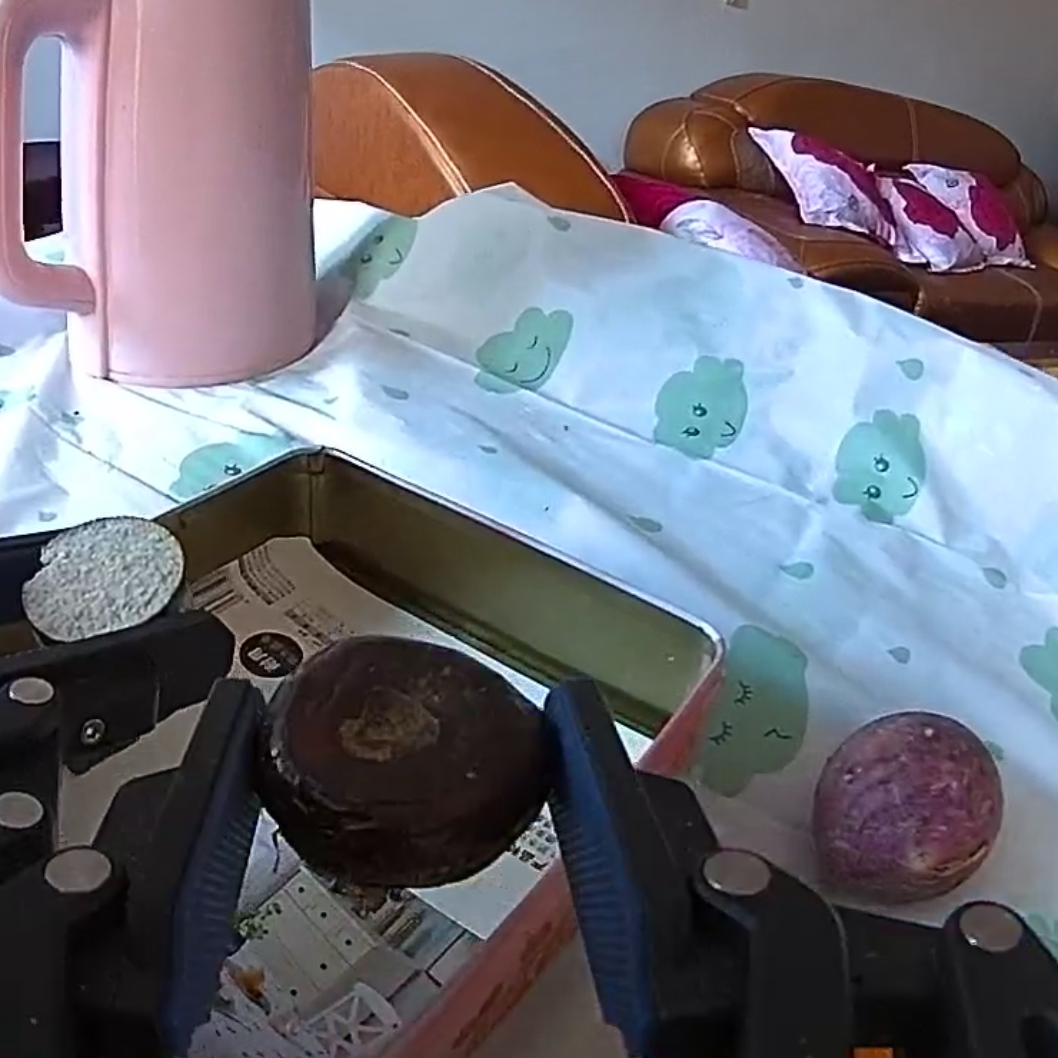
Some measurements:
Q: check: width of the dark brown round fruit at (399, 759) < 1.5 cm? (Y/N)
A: N.
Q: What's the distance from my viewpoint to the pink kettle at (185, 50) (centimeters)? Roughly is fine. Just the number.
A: 35
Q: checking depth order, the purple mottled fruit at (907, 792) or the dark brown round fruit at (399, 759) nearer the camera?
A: dark brown round fruit
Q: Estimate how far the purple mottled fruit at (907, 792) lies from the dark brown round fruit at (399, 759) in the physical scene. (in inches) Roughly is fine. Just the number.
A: 6
